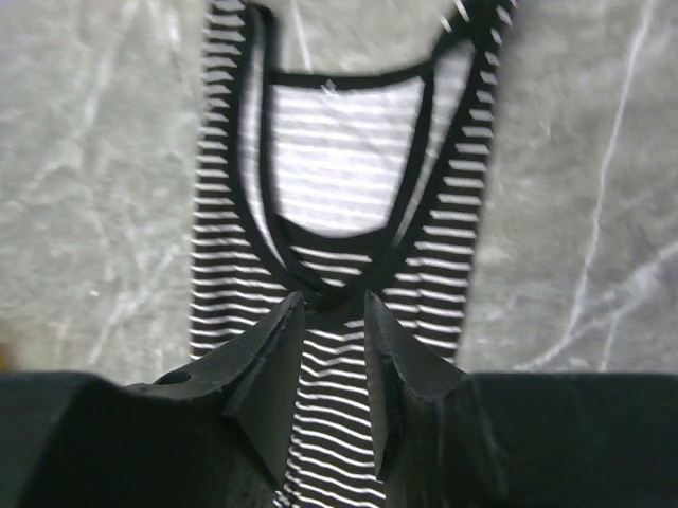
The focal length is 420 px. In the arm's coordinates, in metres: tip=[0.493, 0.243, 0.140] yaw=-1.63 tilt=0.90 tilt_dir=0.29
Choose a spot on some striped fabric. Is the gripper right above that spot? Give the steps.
Striped fabric: pixel (342, 142)
Going straight down, the gripper lands at: (415, 273)
Offset right in the picture ~ -0.048 m
Offset up in the picture ~ 0.083 m
Picture right, in the arm's axes = (cos(yaw), sin(yaw)) = (cos(-1.63), sin(-1.63)) = (-0.059, -0.998)
Picture up, in the arm's axes = (-sin(yaw), cos(yaw)) = (0.998, -0.059)
Move = offset right * picture right + offset up * picture up = -0.048 * (-0.059, -0.998) + 0.083 * (0.998, -0.059) = (0.086, 0.043) m
Target = tip + move = (0.493, 0.243) + (0.086, 0.043) = (0.579, 0.286) m
Length of the move = sqrt(0.086**2 + 0.043**2) = 0.096 m
Lined up (within 0.02 m)? 0.096 >= 0.02, so no
